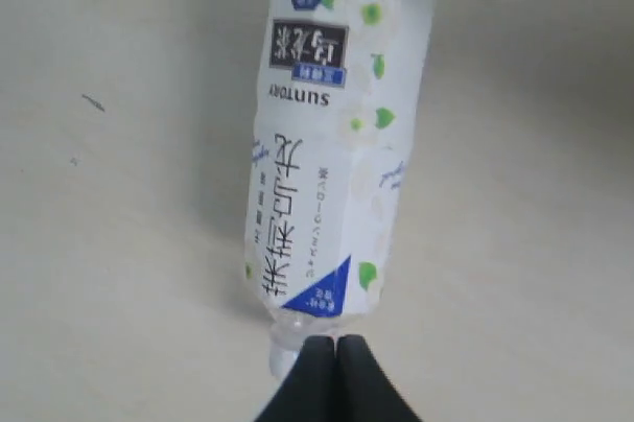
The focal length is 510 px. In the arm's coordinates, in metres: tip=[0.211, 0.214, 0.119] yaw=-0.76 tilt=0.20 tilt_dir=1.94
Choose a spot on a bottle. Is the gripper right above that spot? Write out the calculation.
Bottle: pixel (342, 63)
Going straight down, the gripper lands at: (371, 263)
Gap right in the image ≈ -0.012 m
Gap up in the image ≈ 0.072 m
Image right, in the arm's axes = (cos(yaw), sin(yaw)) = (cos(-0.76), sin(-0.76)) = (0.725, -0.689)
Image up, in the arm's axes = (-sin(yaw), cos(yaw)) = (0.689, 0.725)
Move = gap right * image right + gap up * image up = -0.012 * (0.725, -0.689) + 0.072 * (0.689, 0.725) = (0.041, 0.060) m
New position = tip + move = (0.211, 0.214) + (0.041, 0.060) = (0.252, 0.274) m
Length of the move = sqrt(0.041^2 + 0.060^2) = 0.073 m
Lined up (within 0.02 m)? 0.073 >= 0.02, so no
